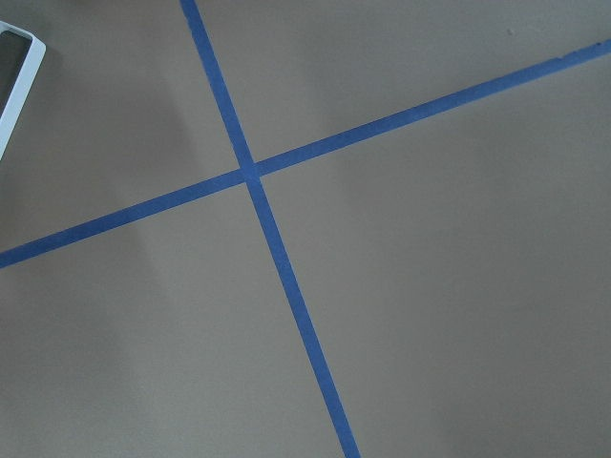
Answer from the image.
Work out how far point <500, 270> is from the camera's viewpoint.
Close to 30.9 cm.
Work out how far point <418, 120> is from the camera's viewpoint.
Close to 30.7 cm.
Work out how far point <131, 364> is from the camera's viewpoint.
Close to 29.6 cm.
Work out how far point <303, 49> is from the camera's viewpoint.
Close to 30.3 cm.
Work out how far point <494, 370> is from the camera's viewpoint.
Close to 31.0 cm.
